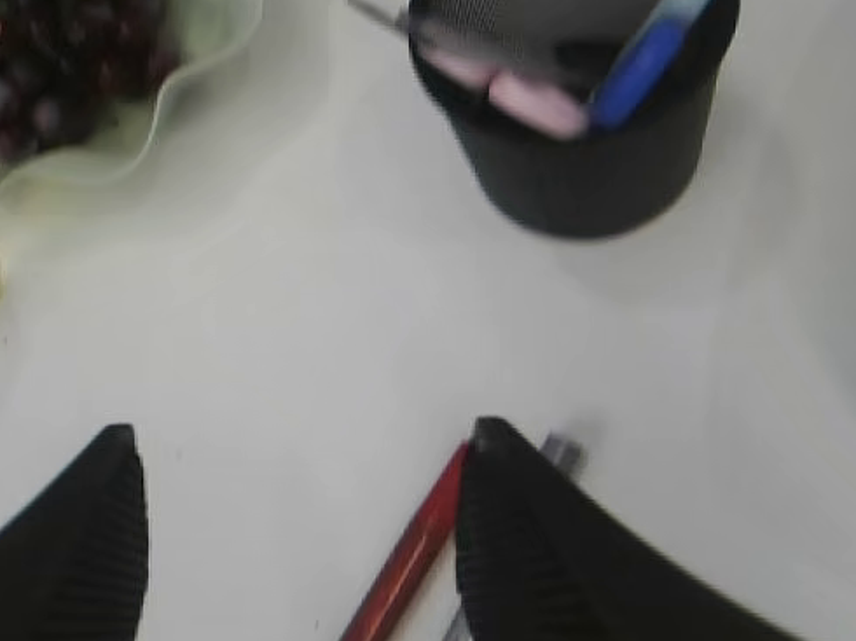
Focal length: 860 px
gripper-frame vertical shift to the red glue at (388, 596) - down: 14 cm
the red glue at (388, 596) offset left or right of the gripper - right: 3 cm
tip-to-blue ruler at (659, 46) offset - right: 9 cm, then up: 3 cm, then forward: 11 cm
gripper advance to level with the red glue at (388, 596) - 11 cm
